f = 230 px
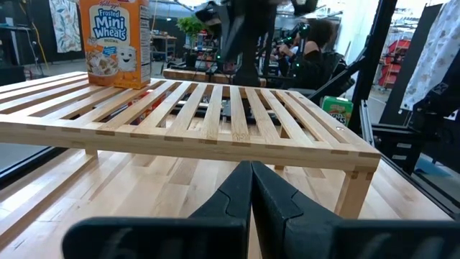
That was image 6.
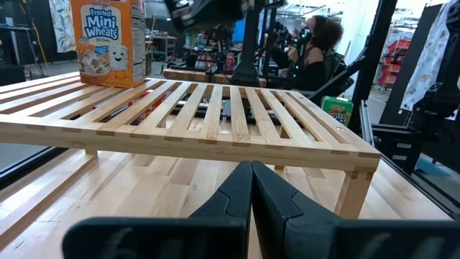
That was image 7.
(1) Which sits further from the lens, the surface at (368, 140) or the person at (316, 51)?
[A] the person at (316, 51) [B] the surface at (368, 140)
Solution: [A]
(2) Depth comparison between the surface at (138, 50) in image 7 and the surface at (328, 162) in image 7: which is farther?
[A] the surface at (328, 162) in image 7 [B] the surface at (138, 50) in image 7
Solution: [B]
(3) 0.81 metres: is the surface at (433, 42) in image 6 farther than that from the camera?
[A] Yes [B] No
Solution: [A]
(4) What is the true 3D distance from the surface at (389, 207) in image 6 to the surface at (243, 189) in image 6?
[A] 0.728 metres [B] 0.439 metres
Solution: [B]
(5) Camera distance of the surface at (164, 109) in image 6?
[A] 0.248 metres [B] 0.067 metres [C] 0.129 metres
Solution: [A]
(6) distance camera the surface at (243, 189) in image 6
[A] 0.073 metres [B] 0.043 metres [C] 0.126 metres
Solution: [A]
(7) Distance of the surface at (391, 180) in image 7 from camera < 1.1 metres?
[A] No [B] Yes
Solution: [B]
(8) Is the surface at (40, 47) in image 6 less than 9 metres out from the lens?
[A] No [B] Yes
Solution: [B]
